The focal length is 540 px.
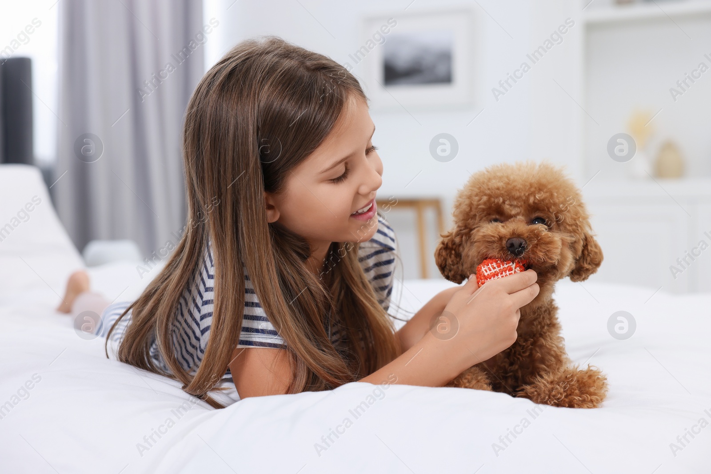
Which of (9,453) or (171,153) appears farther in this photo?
(171,153)

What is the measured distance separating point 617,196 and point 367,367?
2442 mm

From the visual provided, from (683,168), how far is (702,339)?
2.60 meters

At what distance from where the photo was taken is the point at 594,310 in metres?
1.36

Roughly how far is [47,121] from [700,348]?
10.6 feet

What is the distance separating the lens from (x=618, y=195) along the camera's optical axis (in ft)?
9.97

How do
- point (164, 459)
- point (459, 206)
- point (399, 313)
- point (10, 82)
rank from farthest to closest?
point (10, 82)
point (399, 313)
point (459, 206)
point (164, 459)

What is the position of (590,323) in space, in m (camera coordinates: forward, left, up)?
(1.26, -0.54, -0.20)

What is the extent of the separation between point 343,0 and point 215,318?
3.37 metres

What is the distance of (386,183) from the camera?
381 centimetres

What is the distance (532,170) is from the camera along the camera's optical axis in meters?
0.88

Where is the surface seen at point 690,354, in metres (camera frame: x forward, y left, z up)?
(0.98, -0.60, -0.21)

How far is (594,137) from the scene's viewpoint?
11.5ft

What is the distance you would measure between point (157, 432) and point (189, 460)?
79 mm

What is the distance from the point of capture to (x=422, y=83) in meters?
3.67

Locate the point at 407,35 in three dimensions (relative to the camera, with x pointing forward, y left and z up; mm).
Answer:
(3664, -349, 1357)

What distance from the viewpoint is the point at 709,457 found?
64cm

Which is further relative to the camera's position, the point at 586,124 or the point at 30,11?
the point at 586,124

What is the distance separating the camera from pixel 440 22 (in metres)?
3.57

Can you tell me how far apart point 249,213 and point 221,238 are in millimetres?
68

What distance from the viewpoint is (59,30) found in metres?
3.09

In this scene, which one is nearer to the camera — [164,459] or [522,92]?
[164,459]

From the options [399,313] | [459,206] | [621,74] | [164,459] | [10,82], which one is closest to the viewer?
[164,459]
